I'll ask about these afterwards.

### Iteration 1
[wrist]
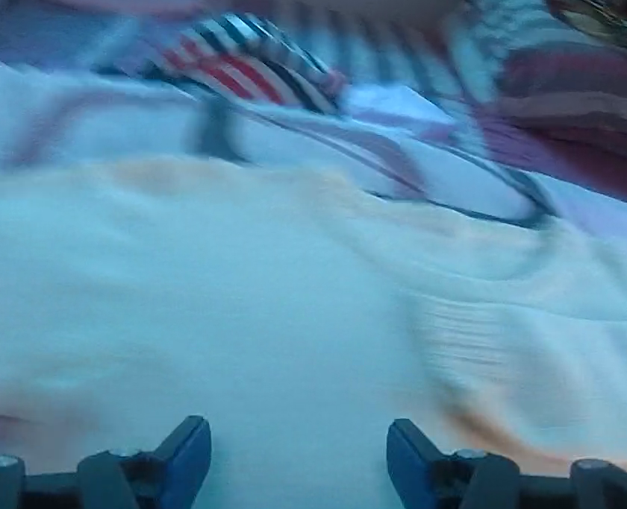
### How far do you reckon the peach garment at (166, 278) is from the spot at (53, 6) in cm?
Around 144 centimeters

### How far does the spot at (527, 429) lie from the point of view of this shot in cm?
Around 22 centimeters

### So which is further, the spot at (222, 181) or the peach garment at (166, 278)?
The spot at (222, 181)


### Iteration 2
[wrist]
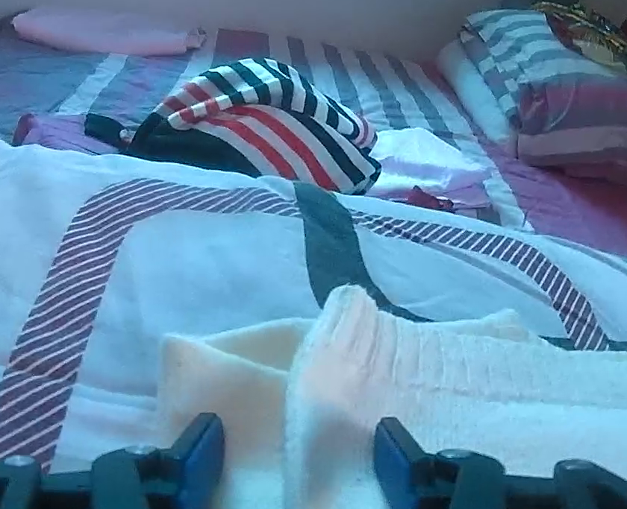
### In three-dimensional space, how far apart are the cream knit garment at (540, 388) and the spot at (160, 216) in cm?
Around 19 centimeters

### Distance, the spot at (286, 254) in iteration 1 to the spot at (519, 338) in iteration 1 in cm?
Around 12 centimeters

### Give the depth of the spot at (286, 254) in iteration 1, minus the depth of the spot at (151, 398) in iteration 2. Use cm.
10 centimeters

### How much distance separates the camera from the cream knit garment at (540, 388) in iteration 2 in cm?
Around 21 centimeters

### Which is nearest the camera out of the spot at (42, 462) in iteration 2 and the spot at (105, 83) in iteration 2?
The spot at (42, 462) in iteration 2

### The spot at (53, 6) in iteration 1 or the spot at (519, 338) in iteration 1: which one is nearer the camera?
The spot at (519, 338) in iteration 1

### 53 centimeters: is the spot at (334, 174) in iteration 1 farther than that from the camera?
No

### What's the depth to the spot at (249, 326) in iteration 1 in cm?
Around 23 centimeters

